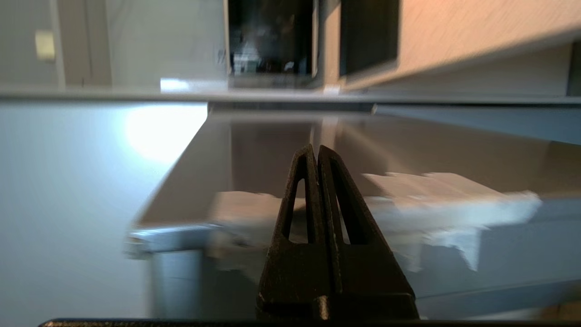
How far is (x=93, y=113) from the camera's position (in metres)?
0.597

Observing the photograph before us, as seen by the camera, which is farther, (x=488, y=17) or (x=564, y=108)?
(x=564, y=108)

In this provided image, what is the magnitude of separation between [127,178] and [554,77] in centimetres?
123.3

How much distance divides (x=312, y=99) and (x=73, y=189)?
22.70 inches

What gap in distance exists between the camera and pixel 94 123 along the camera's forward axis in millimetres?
599

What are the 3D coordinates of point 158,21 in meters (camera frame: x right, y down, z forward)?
(-0.519, -0.549, 1.133)

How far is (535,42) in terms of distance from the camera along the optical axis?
299 millimetres

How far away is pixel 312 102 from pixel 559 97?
0.802m

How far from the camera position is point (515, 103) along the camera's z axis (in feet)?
2.823

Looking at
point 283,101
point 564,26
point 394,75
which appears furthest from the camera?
point 283,101

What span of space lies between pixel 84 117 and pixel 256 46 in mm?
546

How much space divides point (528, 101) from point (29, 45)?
1635mm

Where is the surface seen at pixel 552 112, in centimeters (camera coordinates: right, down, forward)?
(79.5, -15.3, 88.9)

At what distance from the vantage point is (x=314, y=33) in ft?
3.056

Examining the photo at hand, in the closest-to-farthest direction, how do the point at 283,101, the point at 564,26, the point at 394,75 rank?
the point at 564,26
the point at 394,75
the point at 283,101

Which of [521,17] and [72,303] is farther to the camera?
[72,303]

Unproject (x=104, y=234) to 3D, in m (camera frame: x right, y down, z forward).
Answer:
(-0.400, 0.152, 0.621)

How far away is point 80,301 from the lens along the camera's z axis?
2.060 feet

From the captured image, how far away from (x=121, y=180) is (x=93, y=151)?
0.080 metres

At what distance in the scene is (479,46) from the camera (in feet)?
1.153

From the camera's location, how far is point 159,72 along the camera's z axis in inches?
45.19

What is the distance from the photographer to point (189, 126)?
643 millimetres

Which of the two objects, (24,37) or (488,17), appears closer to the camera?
(488,17)
